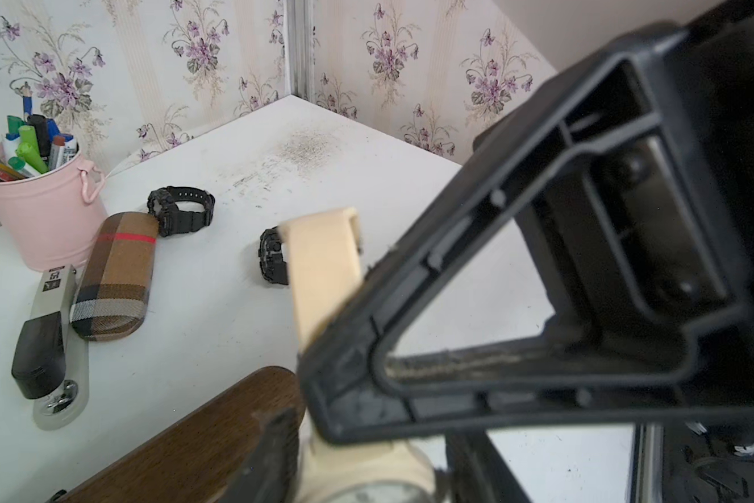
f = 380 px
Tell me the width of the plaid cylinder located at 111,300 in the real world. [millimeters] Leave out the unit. 64
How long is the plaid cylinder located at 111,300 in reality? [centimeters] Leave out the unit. 15.0
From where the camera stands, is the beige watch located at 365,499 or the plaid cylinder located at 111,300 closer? beige watch
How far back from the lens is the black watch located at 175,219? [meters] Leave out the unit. 0.462
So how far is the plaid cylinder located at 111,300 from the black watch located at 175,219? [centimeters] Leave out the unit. 11.7
